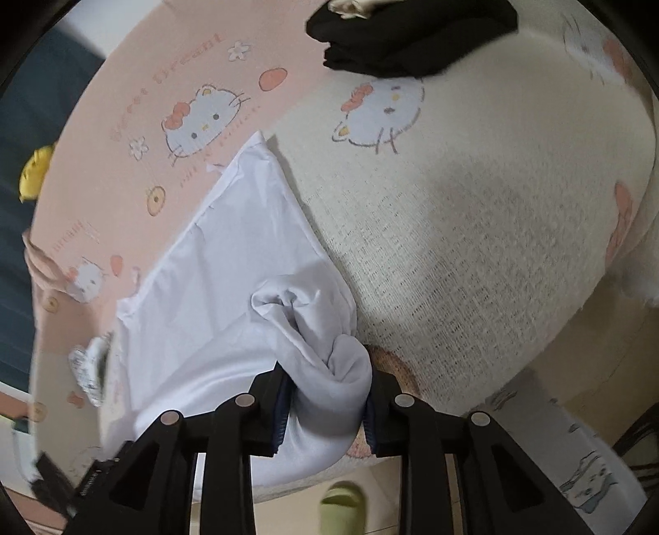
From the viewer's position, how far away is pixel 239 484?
4.1 cm

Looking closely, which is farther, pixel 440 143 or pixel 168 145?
pixel 168 145

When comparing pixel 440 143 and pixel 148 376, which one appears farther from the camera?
pixel 148 376

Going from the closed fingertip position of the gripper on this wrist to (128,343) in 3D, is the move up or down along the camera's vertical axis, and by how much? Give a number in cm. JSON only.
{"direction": "down", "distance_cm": 6.2}

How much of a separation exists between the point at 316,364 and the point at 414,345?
0.157 ft

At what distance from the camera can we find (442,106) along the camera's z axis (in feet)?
0.47

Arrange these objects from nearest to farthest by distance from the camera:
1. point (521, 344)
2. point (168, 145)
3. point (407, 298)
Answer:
1. point (521, 344)
2. point (407, 298)
3. point (168, 145)

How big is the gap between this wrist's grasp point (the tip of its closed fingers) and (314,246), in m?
0.06

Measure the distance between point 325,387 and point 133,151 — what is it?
0.61 m

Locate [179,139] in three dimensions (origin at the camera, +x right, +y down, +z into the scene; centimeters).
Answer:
(-30.1, -28.8, 38.5)

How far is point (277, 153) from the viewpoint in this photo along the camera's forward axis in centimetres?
23.4

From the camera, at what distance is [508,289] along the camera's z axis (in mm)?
91

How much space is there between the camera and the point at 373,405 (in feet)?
0.24

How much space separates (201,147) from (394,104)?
0.39 meters

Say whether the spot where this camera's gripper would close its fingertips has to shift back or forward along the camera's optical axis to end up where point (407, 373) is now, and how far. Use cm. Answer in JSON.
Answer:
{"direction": "back", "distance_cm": 2.3}

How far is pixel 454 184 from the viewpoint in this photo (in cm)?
12.1

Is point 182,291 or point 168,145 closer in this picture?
point 182,291

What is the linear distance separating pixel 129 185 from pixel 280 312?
574 millimetres

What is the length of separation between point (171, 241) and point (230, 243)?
0.598 feet

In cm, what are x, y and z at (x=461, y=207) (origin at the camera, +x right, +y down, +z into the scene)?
(7.0, -3.9, 11.5)

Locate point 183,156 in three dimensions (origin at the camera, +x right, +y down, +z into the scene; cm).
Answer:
(-28.7, -25.0, 39.7)

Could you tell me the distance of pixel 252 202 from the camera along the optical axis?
0.711 feet

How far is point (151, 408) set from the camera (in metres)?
0.19

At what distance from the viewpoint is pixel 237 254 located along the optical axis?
0.20 meters

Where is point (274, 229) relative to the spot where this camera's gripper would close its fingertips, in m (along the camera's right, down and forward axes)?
(-0.041, -0.075, 0.054)

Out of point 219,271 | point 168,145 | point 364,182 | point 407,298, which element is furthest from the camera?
point 168,145

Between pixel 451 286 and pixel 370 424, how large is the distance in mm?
71
